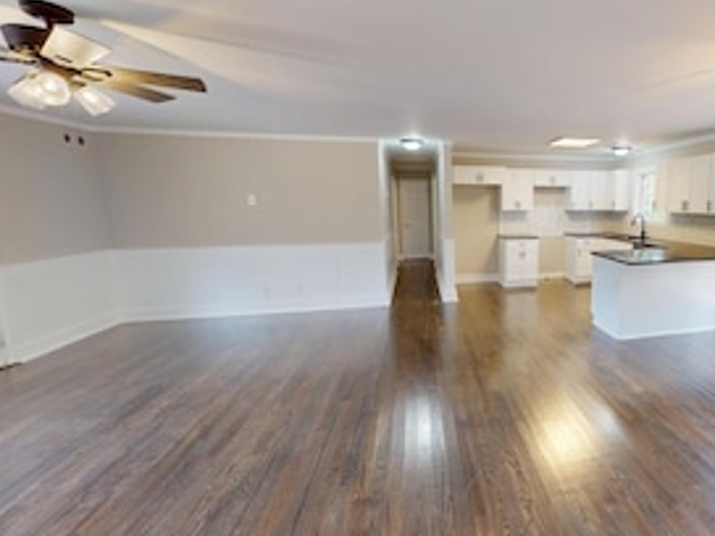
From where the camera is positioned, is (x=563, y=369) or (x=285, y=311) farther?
(x=285, y=311)

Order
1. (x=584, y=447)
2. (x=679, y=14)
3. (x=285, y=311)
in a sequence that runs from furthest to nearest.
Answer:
(x=285, y=311), (x=584, y=447), (x=679, y=14)

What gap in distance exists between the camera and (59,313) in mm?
5587

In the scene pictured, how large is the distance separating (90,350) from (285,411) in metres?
2.59

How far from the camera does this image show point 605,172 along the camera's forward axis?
6.19 meters

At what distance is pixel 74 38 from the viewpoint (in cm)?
258

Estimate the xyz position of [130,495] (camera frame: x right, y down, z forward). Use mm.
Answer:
(-946, 1086, 2786)

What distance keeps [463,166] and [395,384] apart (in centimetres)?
381

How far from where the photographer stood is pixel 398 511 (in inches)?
88.5

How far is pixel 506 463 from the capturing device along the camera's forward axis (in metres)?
2.41

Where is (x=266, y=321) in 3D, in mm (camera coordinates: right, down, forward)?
(-745, 578, 5759)

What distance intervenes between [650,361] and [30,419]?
14.3 feet

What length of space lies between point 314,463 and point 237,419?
0.85 metres

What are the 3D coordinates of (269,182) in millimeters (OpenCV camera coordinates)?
(-753, -977, 5899)

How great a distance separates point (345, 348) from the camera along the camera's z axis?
4.57 metres

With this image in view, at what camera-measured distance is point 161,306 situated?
6273 millimetres

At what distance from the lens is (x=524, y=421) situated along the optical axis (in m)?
2.78

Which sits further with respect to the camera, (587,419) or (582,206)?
(582,206)

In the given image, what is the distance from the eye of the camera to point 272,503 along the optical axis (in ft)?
8.24

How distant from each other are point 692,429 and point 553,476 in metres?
1.00

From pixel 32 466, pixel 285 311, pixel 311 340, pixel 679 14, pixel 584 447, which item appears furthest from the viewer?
pixel 285 311

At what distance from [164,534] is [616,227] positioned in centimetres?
644

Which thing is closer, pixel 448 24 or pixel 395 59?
pixel 448 24
